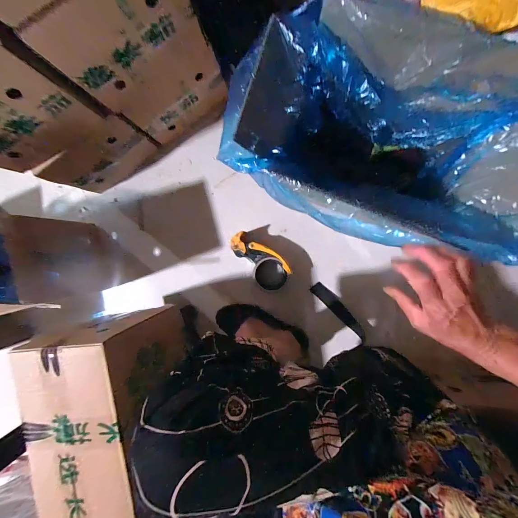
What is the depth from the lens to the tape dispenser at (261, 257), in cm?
60.9
